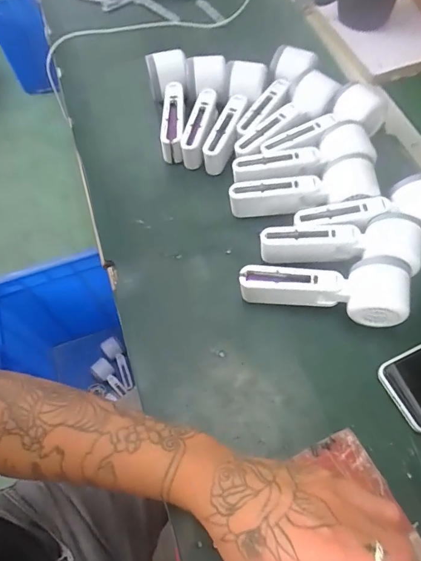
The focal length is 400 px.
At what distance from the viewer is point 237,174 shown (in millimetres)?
491

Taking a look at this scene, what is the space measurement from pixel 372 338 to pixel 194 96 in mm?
379

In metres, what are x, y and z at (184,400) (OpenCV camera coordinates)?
(-0.026, 0.120, 0.393)

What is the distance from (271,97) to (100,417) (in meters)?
0.448

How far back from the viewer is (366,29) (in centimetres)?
66.9

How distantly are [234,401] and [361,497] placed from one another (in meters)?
0.155

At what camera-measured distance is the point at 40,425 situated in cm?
30.7

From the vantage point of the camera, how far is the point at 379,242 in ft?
1.403

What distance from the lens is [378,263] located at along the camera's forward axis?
0.398m

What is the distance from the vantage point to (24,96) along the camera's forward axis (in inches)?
74.17

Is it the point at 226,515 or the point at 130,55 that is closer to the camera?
the point at 226,515

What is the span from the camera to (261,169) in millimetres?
488

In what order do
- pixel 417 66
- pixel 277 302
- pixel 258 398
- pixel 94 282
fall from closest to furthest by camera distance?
pixel 258 398, pixel 277 302, pixel 417 66, pixel 94 282

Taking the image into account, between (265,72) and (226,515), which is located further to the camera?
(265,72)

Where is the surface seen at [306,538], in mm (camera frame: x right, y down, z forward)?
(58, 156, 232)

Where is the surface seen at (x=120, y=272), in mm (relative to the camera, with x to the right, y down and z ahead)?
(-106, -8, 480)

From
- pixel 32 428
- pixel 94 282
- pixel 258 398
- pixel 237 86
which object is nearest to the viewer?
pixel 32 428

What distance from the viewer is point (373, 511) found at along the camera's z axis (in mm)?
257

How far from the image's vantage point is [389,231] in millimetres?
427

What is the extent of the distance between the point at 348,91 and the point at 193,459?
473mm

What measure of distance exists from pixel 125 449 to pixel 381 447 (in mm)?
236

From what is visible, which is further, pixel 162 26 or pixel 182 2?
pixel 182 2

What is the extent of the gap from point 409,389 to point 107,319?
0.943 metres
